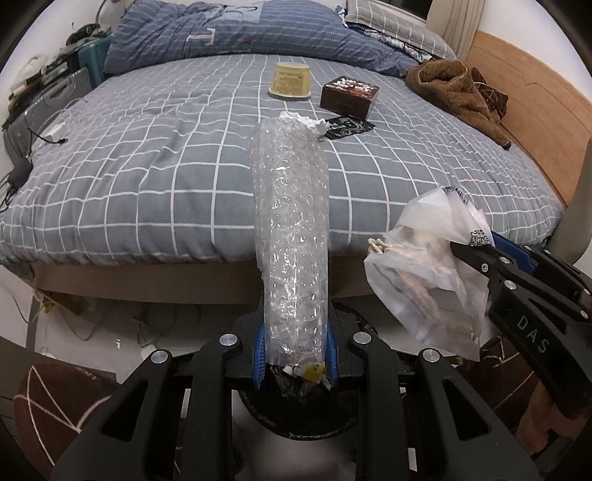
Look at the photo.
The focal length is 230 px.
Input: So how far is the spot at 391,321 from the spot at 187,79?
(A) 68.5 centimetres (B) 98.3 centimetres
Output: B
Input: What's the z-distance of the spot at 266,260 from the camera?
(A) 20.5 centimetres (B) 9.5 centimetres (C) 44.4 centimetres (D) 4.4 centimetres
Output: B
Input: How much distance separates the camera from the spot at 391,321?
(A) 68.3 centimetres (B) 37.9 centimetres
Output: A
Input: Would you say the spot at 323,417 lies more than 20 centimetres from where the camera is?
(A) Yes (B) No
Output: A
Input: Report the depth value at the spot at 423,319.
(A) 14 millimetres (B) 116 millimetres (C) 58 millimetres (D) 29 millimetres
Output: B
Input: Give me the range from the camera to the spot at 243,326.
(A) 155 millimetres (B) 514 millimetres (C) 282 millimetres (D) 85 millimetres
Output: D
